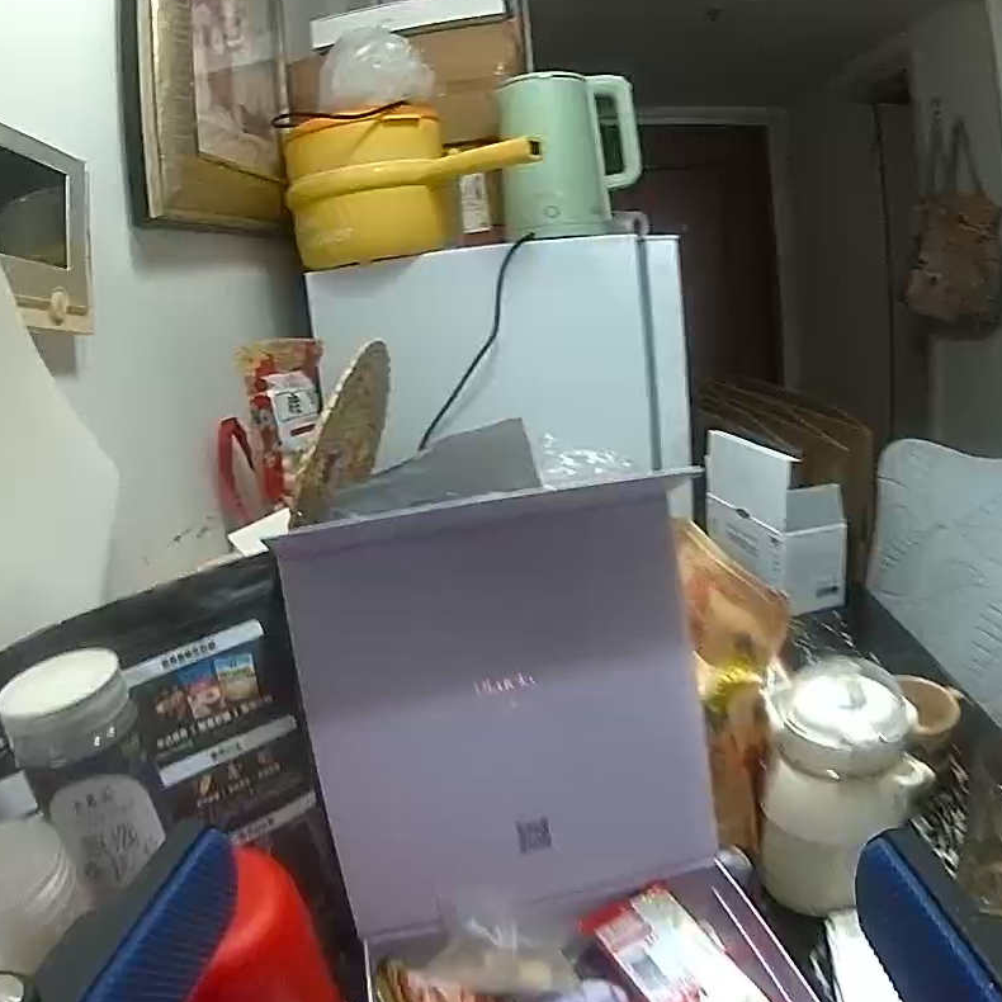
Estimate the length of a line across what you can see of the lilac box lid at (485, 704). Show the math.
Actual size: about 21.9 cm
Edges: (313, 740), (692, 662)
Apparent size = sqrt((692 - 313)^2 + (740 - 662)^2) = 387 px
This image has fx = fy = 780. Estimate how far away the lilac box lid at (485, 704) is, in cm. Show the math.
Distance from the camera = focal length * actual size / apparent size = 780 * 21.9 / 387 = 44.1 cm
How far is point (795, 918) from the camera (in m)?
0.470
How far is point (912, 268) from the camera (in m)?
2.038
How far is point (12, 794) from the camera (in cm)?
32.3
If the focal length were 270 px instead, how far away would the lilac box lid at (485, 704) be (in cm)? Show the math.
Distance from the camera = focal length * actual size / apparent size = 270 * 21.9 / 387 = 15.3 cm
